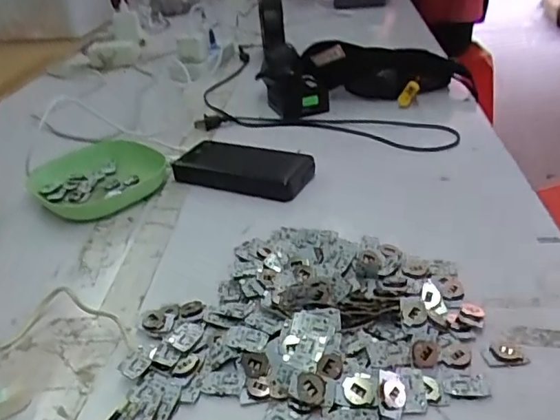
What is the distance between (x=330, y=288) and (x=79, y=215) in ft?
1.017

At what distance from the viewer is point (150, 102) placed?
87.4 cm

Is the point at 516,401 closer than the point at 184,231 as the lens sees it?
Yes

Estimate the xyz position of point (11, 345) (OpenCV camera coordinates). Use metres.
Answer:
(-0.215, 0.109, 0.429)

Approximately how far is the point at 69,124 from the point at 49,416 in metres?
0.504

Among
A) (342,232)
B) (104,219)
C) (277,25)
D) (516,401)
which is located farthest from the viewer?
(277,25)

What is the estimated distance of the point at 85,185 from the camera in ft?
2.097

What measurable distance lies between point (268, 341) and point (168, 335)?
7.9cm

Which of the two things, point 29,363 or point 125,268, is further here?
point 125,268

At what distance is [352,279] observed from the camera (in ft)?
1.430

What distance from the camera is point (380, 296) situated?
40.4 cm

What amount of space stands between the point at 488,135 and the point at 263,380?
48.5cm

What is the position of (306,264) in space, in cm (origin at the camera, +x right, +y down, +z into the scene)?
(2.2, 4.5, 44.4)

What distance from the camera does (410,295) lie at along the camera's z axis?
15.76 inches

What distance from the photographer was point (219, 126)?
778 millimetres

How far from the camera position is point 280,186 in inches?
22.33

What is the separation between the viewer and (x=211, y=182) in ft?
2.025

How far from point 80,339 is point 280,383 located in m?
0.176

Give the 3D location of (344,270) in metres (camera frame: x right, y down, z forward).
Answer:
(0.054, 0.051, 0.450)

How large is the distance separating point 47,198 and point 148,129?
0.696 feet

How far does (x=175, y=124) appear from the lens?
0.777 meters

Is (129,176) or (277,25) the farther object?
(277,25)

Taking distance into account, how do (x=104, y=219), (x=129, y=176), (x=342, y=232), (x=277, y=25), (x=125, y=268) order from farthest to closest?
(x=277, y=25)
(x=342, y=232)
(x=129, y=176)
(x=104, y=219)
(x=125, y=268)
